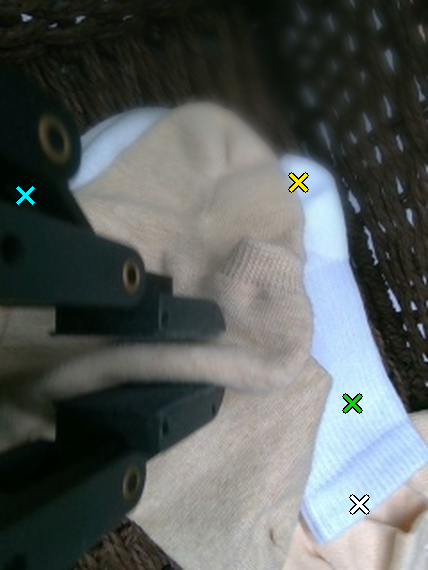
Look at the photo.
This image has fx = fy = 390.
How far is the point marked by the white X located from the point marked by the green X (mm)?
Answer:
42 millimeters.
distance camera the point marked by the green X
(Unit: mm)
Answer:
166 millimeters.
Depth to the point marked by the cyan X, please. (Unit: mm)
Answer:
62 millimeters.
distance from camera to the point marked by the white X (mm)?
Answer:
154 millimeters.
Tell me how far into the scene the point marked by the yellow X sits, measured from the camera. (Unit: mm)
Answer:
161 millimeters.
